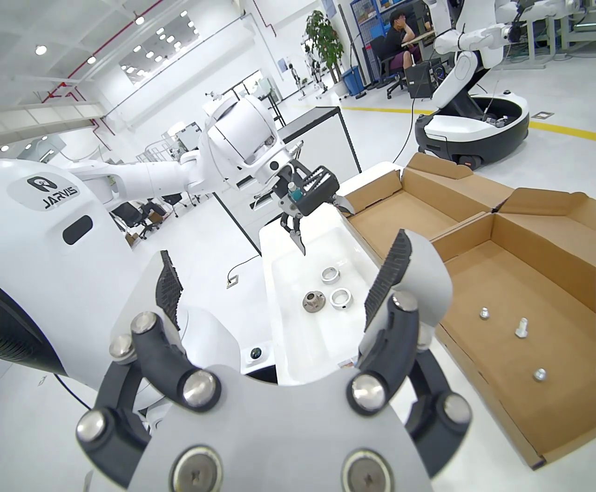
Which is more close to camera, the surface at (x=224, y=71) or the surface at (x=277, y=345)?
the surface at (x=277, y=345)

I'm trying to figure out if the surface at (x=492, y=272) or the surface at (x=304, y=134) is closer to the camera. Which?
the surface at (x=492, y=272)

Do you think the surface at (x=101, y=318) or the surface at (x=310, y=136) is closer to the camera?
the surface at (x=101, y=318)

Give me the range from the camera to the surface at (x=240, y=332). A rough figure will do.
165 cm

